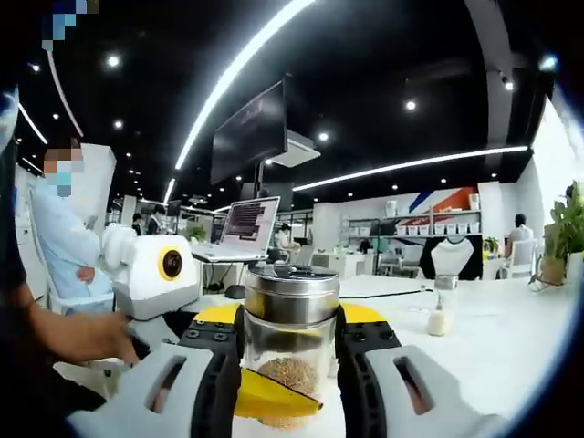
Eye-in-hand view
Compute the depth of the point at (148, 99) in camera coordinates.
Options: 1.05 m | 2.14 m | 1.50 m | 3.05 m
2.14 m
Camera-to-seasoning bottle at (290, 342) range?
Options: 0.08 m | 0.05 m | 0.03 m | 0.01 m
0.08 m
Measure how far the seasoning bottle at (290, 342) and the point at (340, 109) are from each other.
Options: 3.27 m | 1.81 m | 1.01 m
3.27 m
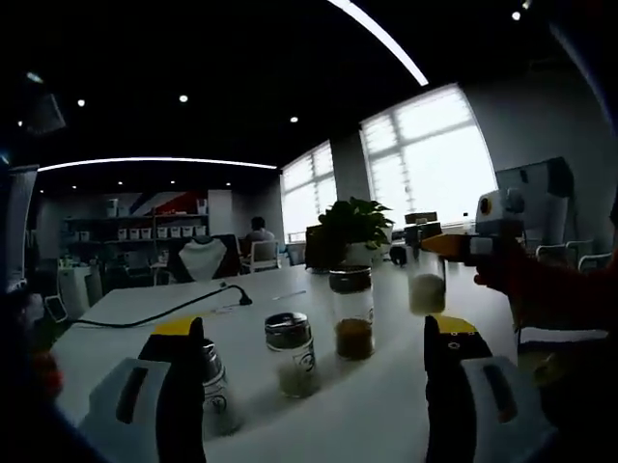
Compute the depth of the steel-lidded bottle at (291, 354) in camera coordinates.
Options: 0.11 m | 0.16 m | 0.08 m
0.16 m
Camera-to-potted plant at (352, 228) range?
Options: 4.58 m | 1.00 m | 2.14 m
1.00 m
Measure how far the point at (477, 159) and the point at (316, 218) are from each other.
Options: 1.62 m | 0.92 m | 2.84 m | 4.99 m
2.84 m
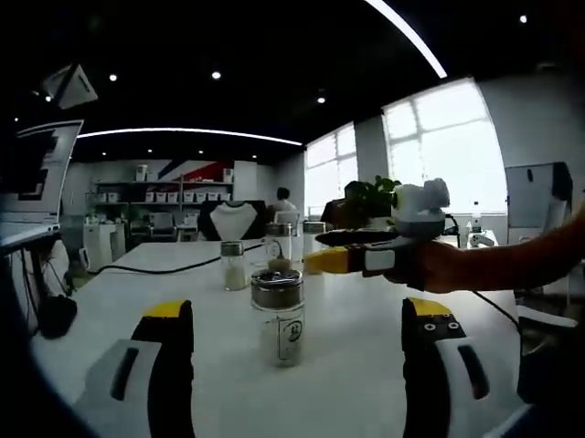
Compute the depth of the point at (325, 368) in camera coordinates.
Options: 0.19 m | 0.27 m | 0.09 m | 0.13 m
0.13 m
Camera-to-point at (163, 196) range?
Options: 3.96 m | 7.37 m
3.96 m
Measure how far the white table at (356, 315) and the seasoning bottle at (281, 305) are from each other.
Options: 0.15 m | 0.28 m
0.15 m
